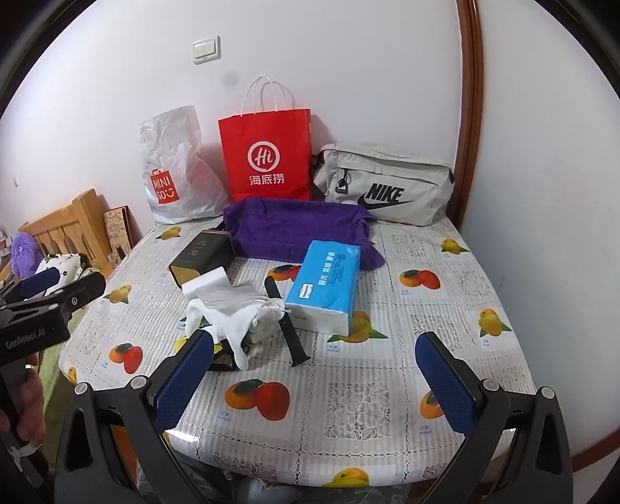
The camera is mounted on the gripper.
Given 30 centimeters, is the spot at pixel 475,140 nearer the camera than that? No
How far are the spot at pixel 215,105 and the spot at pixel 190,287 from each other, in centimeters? 58 centimeters
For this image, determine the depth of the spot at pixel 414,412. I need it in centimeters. 23 centimeters
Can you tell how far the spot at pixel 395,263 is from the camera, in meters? 0.46 meters
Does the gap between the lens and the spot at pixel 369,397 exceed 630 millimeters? No
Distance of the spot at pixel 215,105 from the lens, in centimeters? 57 centimeters
